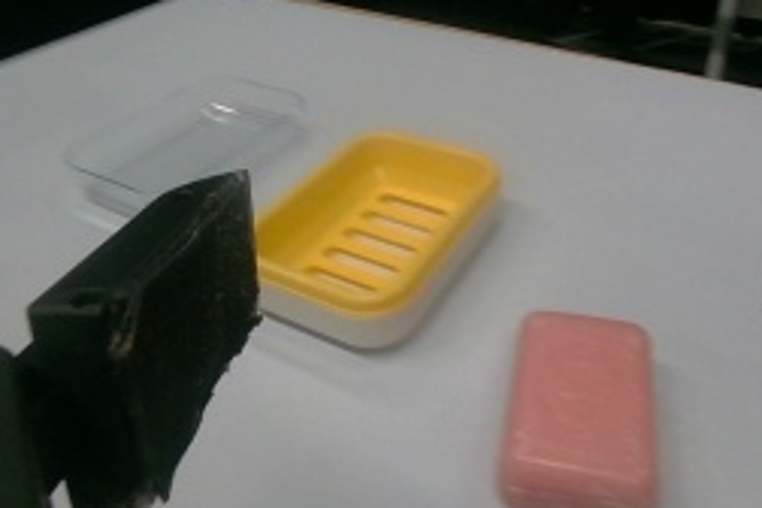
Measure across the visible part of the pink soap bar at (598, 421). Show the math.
Real size ≈ 5.0 cm
Edges: (510, 408), (656, 431)
Size in pixels = √((656 − 510)² + (431 − 408)²) = 148 px
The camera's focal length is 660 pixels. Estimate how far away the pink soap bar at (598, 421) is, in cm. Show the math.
Distance from the camera = focal length × real size / size in pixels = 660 × 5.0 / 148 = 22.3 cm
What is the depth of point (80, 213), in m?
0.39
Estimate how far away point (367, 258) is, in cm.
33.0
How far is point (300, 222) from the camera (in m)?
0.34
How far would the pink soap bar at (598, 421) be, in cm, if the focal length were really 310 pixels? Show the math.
Distance from the camera = focal length × real size / size in pixels = 310 × 5.0 / 148 = 10.5 cm
